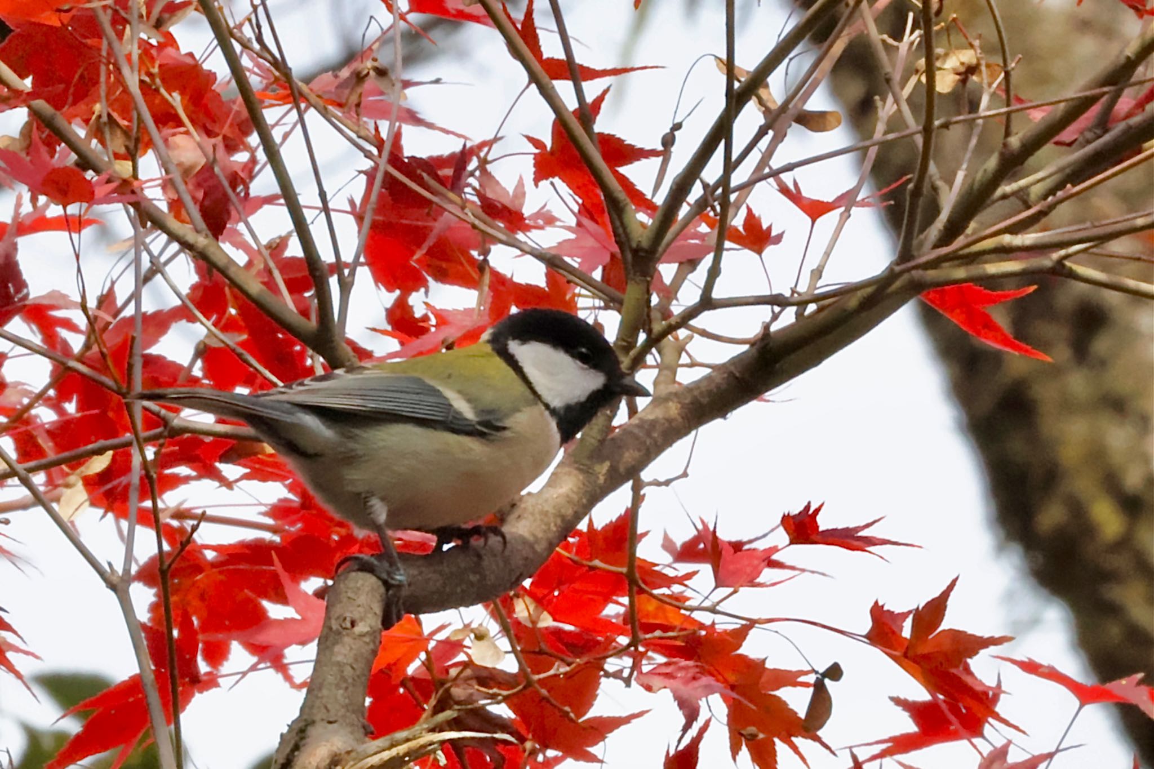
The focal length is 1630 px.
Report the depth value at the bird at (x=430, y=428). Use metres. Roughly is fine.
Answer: 0.42 metres
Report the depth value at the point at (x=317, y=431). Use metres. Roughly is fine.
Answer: 0.40 metres
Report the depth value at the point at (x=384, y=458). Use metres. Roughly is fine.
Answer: 0.41 metres
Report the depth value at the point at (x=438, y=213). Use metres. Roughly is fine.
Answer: 0.40 metres
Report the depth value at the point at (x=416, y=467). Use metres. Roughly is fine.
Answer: 0.41 metres
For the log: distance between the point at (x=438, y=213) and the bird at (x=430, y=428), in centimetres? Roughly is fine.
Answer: 6 centimetres
